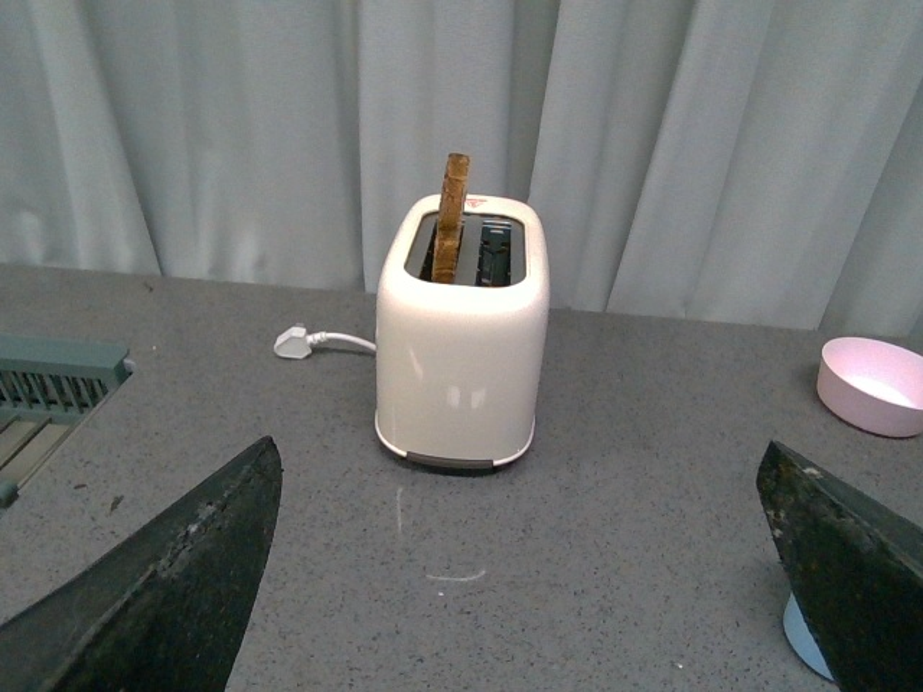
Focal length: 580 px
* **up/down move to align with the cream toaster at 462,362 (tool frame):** down 6 in
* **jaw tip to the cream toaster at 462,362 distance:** 12 in
